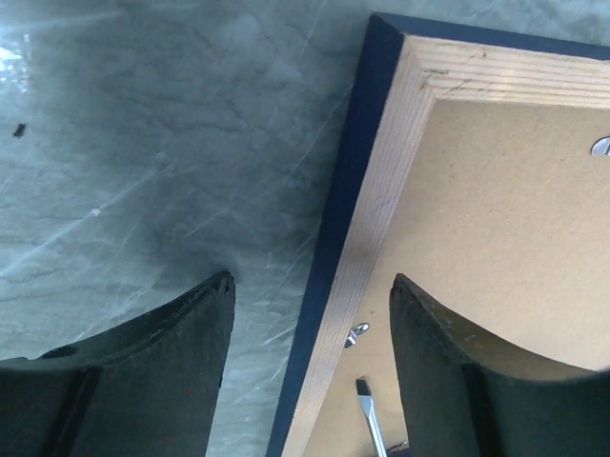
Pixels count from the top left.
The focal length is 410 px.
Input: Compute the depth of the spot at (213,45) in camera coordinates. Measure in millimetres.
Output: The camera is 99 millimetres from the spot at (213,45).
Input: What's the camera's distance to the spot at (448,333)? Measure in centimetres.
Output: I'd say 8.7 centimetres.
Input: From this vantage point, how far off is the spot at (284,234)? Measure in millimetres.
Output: I'd say 147 millimetres.
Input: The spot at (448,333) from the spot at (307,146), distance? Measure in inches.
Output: ~2.7 inches
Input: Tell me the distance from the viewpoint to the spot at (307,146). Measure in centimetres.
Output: Depth: 12.5 centimetres.
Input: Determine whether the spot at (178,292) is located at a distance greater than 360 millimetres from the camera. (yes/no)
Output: no
